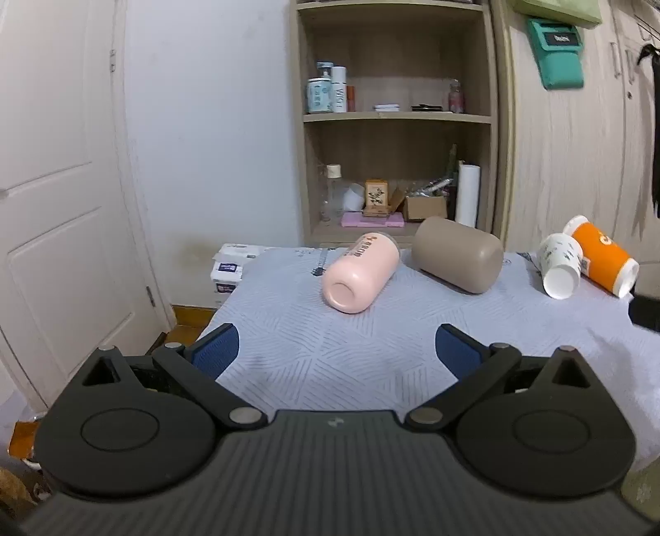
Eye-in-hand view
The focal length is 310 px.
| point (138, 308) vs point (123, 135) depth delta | 171 millimeters |
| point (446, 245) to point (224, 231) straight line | 1036 millimeters |
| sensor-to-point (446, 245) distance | 359 millimeters |
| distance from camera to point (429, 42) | 776 millimeters |
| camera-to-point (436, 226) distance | 380 millimeters |
